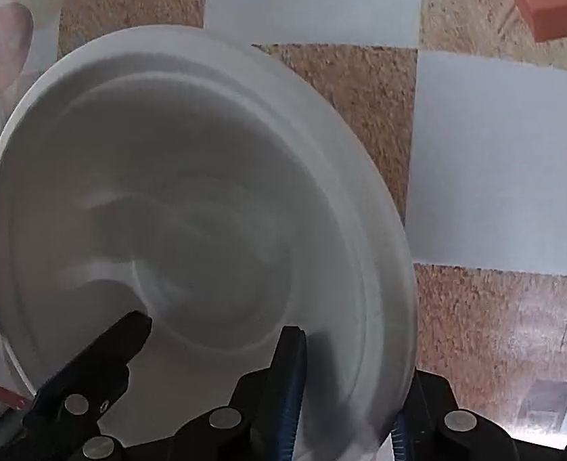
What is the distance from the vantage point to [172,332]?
0.158 meters

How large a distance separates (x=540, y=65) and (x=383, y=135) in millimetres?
60

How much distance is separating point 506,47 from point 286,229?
3.70 inches

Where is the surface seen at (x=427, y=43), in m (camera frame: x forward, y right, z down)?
(0.121, 0.045, -0.061)

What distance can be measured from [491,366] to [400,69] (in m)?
0.116

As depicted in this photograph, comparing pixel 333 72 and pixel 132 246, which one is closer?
pixel 333 72

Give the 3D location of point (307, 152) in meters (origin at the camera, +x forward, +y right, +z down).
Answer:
(0.087, 0.005, -0.016)

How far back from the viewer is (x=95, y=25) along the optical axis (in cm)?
15.2

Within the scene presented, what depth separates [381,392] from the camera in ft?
0.300

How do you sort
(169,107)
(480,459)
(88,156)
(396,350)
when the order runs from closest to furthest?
1. (480,459)
2. (396,350)
3. (169,107)
4. (88,156)

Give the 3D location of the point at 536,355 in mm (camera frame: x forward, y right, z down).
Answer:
(136, 97, 50)

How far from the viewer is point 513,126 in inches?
4.70

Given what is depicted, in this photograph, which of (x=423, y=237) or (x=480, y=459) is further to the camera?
(x=423, y=237)

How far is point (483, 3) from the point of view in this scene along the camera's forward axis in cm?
11.2

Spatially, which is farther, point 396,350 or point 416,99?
point 416,99

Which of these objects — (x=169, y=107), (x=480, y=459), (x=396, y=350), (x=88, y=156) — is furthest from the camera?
(x=88, y=156)

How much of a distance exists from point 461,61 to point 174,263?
12.2 centimetres

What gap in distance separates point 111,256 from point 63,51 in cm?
9.7

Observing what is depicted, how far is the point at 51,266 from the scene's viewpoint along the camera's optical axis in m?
0.149

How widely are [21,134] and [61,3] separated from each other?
8.1cm

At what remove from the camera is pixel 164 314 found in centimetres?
15.8

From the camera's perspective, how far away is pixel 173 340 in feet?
0.518

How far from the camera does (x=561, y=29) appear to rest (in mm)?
105
